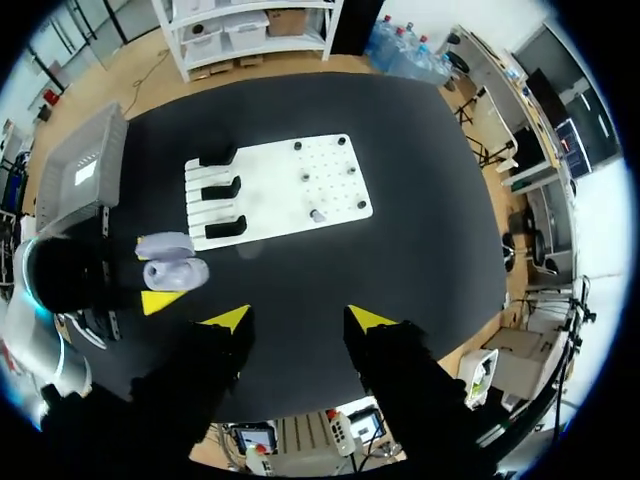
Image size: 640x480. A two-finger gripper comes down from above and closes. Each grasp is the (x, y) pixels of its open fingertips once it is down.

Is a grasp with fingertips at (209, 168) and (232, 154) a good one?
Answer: No

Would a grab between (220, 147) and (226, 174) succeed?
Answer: Yes

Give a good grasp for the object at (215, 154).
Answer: [[197, 169], [245, 151]]

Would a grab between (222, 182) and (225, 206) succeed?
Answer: Yes

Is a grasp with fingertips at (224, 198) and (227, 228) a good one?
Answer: No

